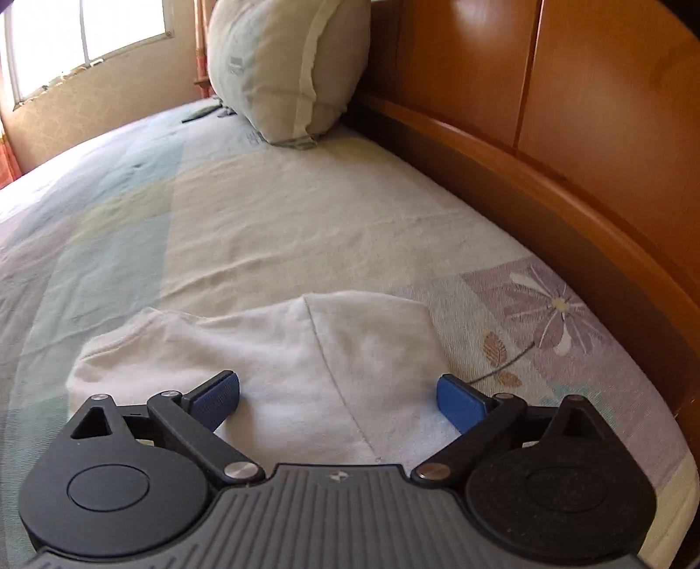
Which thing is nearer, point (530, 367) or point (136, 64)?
point (530, 367)

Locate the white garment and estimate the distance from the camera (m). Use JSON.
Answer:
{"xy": [306, 372], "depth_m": 0.142}

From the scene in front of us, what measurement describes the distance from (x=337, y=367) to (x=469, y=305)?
11.4cm

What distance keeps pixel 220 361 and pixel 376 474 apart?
0.367ft

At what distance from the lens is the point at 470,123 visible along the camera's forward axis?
29.1 centimetres

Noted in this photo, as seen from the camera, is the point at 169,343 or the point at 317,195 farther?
the point at 317,195

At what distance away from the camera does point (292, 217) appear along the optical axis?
30.2 cm

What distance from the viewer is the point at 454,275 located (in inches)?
9.15

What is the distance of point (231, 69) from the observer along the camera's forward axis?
17.62 inches

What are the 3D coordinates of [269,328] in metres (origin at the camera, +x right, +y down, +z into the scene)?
(-0.035, 0.014, 0.160)

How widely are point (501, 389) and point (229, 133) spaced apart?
62.9cm

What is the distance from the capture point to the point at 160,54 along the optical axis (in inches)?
57.13

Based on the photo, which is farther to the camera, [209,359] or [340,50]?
[340,50]

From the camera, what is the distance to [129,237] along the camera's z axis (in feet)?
1.011

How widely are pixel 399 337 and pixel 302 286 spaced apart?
0.101m

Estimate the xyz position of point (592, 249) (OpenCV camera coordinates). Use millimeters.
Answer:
(190, -38, 188)

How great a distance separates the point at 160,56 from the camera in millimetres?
1464

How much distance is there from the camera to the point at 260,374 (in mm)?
143
